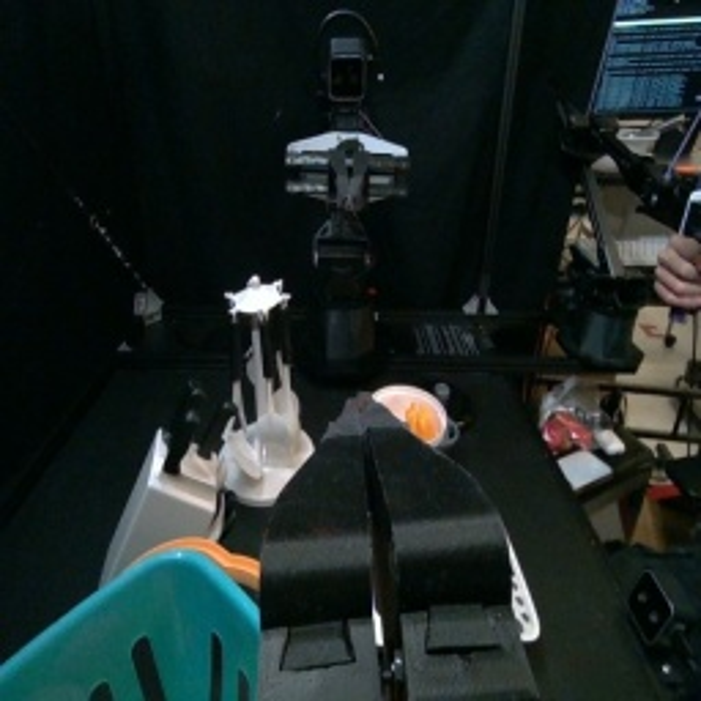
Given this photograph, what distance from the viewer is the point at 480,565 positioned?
0.071 m

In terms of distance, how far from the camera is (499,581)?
0.071m

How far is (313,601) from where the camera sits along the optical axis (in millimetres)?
70

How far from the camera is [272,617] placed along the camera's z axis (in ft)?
0.230
